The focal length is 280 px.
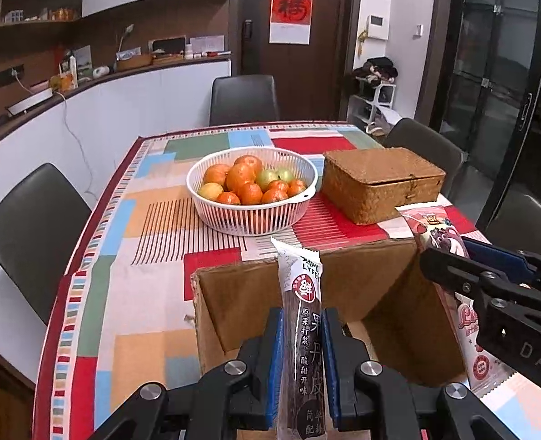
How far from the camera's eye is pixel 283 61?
2.068m

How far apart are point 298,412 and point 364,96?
2301mm

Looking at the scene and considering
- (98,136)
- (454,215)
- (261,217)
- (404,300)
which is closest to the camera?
(404,300)

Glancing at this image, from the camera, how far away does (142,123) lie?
1698mm

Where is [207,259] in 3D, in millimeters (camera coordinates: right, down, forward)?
(-106, 64, 454)

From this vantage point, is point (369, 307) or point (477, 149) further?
point (477, 149)

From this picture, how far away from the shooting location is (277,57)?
203.9 cm

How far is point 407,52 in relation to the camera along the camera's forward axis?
64.59 inches

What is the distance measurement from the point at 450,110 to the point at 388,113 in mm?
494

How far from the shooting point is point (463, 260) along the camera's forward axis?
0.117 metres

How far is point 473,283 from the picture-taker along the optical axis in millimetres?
104

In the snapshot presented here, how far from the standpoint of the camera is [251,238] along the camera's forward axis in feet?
1.631

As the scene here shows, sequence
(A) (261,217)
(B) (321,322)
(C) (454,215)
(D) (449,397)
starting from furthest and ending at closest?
(C) (454,215) → (A) (261,217) → (B) (321,322) → (D) (449,397)

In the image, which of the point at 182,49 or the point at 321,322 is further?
the point at 182,49

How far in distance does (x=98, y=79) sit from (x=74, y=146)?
591mm

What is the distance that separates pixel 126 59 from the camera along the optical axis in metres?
1.500

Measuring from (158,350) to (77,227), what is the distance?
24.61 inches

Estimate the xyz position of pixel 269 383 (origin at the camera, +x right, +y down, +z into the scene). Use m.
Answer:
(-0.001, 0.047, 0.072)

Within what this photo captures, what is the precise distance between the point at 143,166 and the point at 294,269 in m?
0.775

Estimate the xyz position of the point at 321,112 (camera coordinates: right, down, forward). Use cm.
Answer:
(44.5, -98.9, 239.3)

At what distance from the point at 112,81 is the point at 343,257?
6.325ft

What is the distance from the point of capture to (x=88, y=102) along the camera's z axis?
1.315 metres

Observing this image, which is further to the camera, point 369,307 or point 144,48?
point 144,48
